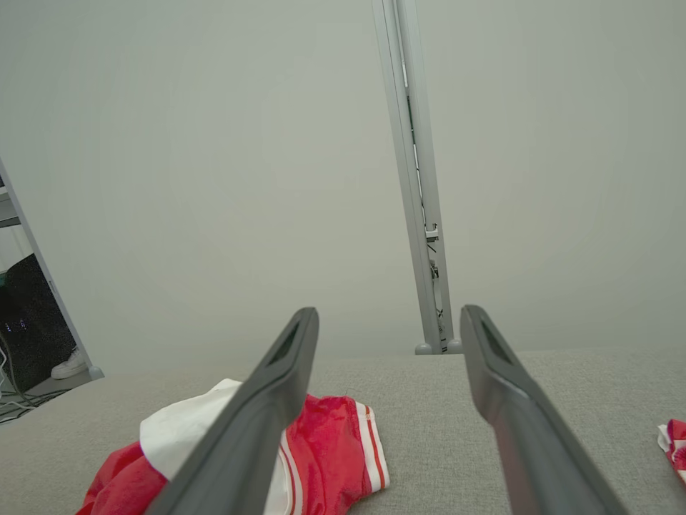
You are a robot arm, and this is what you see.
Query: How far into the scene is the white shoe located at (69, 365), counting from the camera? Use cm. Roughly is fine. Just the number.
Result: 177
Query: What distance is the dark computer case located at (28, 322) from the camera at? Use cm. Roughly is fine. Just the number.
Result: 167
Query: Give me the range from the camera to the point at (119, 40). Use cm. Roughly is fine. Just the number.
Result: 79
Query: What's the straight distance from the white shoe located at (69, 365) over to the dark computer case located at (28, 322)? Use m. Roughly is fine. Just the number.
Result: 0.27
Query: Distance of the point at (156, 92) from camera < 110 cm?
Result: Yes.
